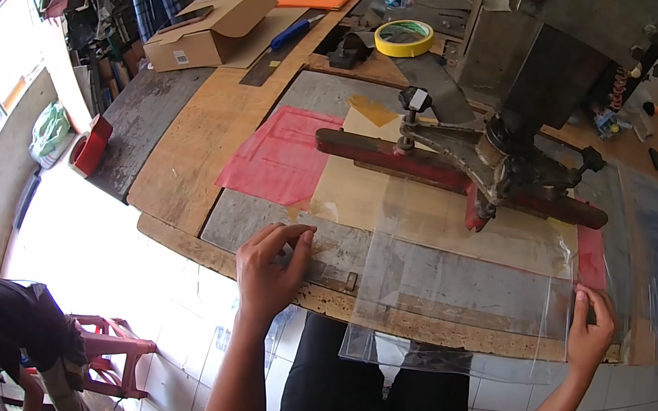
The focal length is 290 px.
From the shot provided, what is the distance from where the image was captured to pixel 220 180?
461 millimetres

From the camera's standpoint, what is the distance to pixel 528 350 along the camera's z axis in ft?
0.979

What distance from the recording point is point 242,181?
455 millimetres

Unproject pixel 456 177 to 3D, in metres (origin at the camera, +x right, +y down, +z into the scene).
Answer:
(0.174, -0.039, 0.369)

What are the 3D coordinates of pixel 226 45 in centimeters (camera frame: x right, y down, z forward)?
(-25.8, -36.8, 57.7)

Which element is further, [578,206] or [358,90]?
[358,90]

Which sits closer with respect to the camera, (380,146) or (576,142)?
(380,146)

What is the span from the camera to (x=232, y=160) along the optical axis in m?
0.476

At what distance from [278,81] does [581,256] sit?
0.669 metres

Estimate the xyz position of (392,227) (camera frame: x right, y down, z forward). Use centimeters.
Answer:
(8.8, 3.0, 39.5)

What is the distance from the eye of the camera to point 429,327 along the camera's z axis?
1.101ft

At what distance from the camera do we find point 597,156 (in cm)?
24.6

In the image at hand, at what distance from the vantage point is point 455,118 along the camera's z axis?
0.348 metres

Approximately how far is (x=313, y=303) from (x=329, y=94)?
1.246ft

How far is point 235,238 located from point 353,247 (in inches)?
6.81

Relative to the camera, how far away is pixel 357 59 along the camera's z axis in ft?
1.882

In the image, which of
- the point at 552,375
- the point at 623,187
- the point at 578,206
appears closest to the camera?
the point at 552,375

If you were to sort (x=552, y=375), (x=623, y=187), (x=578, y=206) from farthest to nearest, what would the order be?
(x=623, y=187), (x=578, y=206), (x=552, y=375)

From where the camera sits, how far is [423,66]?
366 millimetres

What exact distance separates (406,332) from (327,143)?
28.1cm

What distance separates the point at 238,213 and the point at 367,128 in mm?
251

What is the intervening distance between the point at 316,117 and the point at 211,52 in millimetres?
336

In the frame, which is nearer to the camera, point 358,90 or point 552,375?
point 552,375
